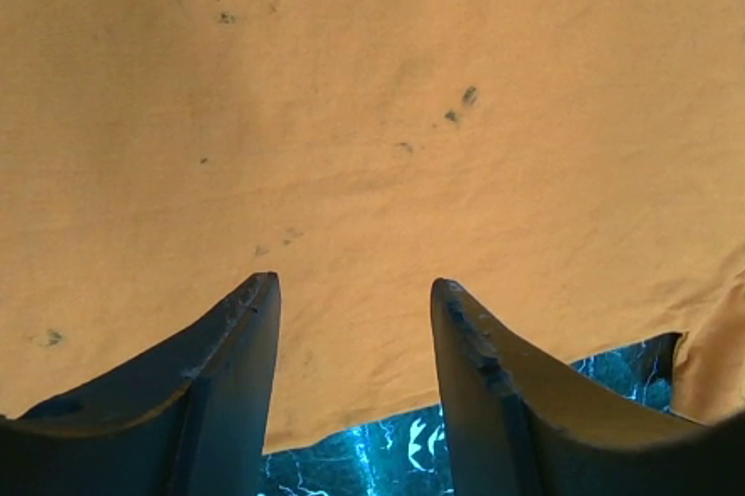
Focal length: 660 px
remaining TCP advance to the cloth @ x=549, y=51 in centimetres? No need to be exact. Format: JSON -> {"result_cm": 12}
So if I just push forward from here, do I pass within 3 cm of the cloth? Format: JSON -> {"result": false}
